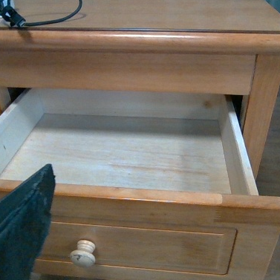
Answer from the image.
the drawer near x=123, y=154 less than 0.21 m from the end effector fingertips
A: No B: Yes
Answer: A: No
